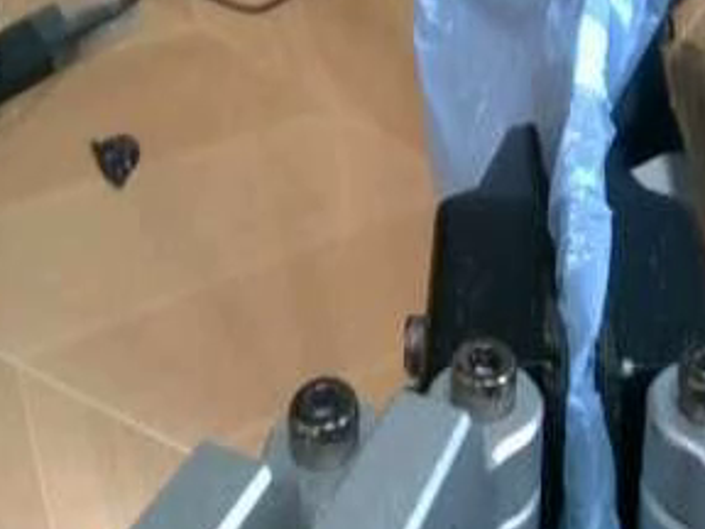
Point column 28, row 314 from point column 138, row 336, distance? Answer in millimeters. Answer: 109 millimeters
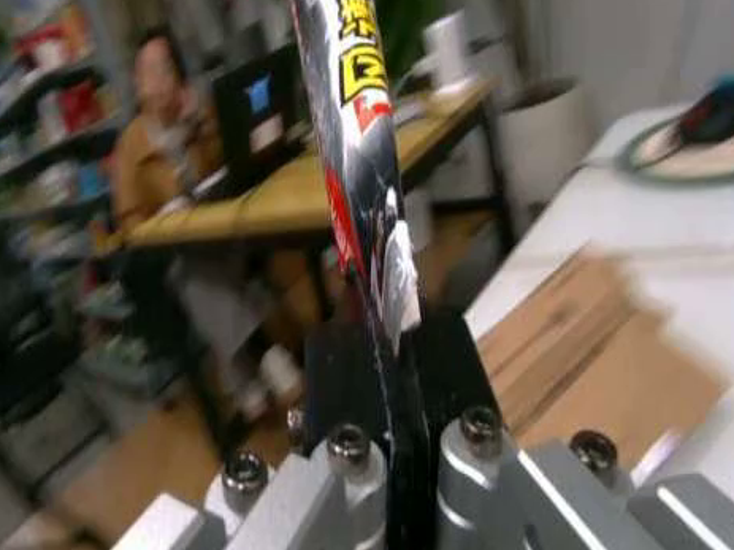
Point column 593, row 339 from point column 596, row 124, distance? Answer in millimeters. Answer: 2403 millimeters
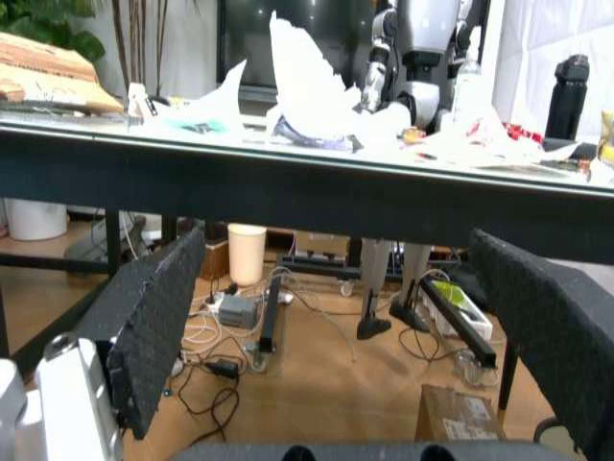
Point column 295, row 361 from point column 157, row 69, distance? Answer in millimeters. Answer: 2002 millimeters
